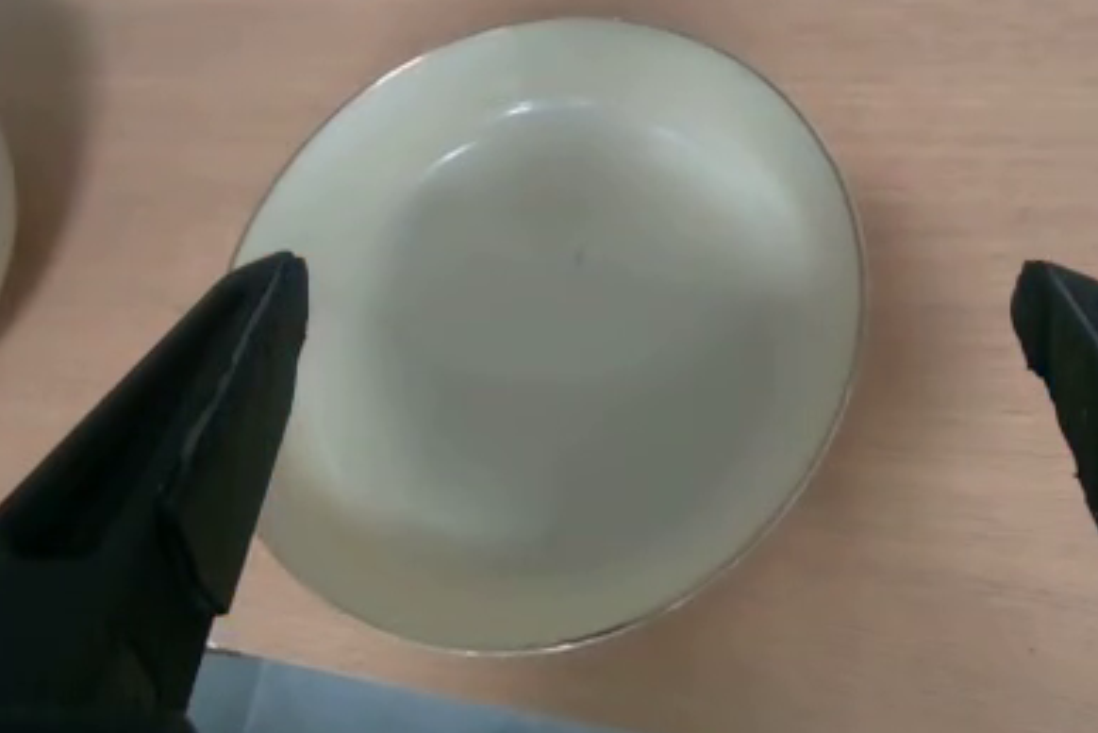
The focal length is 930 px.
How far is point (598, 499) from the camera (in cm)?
17.6
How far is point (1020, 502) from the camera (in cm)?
16.1
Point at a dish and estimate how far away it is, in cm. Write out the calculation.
Position in the image: (558, 338)
Opposite edges: (525, 25), (584, 645)
Size in pixels = √((584 - 525)² + (645 - 25)²) = 623 px
Actual size ≈ 13.0 cm
Distance from the camera = focal length · actual size / size in pixels = 930 · 13.0 / 623 = 19.4 cm
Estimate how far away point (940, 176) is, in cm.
19.1
